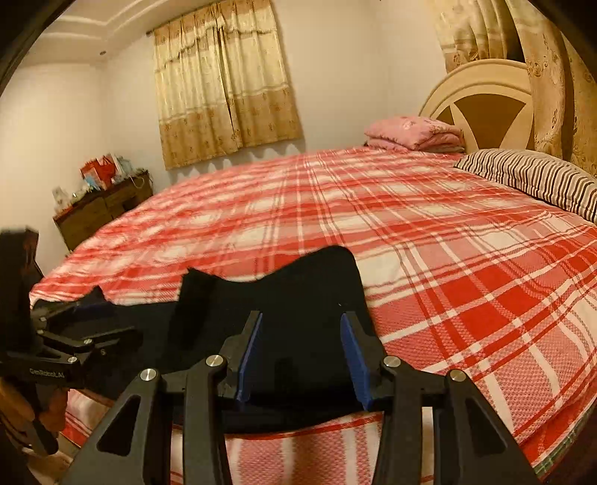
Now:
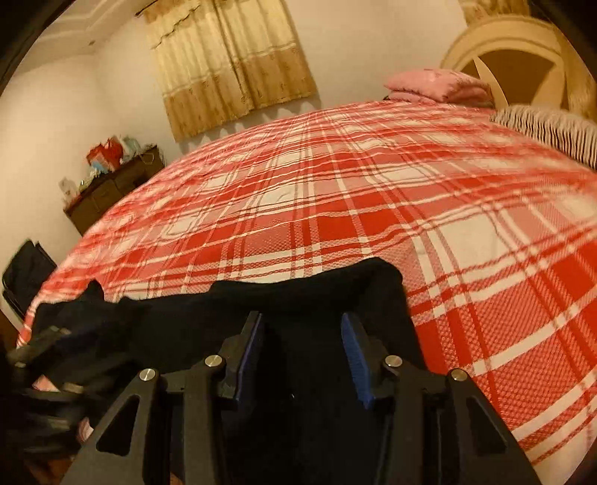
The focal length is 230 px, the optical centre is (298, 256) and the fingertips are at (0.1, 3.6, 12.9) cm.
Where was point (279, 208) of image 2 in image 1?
[251, 246]
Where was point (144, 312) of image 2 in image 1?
[146, 310]
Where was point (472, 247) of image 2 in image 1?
[377, 274]
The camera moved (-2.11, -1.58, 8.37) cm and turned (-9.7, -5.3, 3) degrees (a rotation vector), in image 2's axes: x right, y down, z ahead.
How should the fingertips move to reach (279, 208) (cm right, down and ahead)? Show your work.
Match in image 1: (251, 246)
Lens distortion: small
Without the rotation = (251, 246) rotated by (9.7, 5.3, -3) degrees = (271, 209)
Shift in x = 271 - 279 = -8 px, too small to triangulate
Depth by eye ~ 25.9 cm
Right of the camera = (x - centre x) * depth / focal length = (279 - 298) * 25.9 / 230 = -2.1 cm
Down from the camera = (y - centre y) * depth / focal length = (208 - 256) * 25.9 / 230 = -5.4 cm
Offset = (right, down, depth) - fingertips = (-2.1, -5.4, 25.9) - (0.1, 3.6, 12.9) = (-2.2, -9.0, 13.0) cm
Between the fingers? no
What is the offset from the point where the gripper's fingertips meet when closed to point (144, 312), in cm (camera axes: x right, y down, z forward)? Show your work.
Match in image 1: (146, 310)
Lens distortion: too large to triangulate
Depth by eye ~ 16.4 cm
Right of the camera ~ -13.6 cm
Down from the camera ~ 4.9 cm
Offset = (right, down, depth) - fingertips = (-13.6, 4.9, 16.4) - (0.1, 3.6, 12.9) = (-13.7, 1.3, 3.5) cm
Between the fingers? no
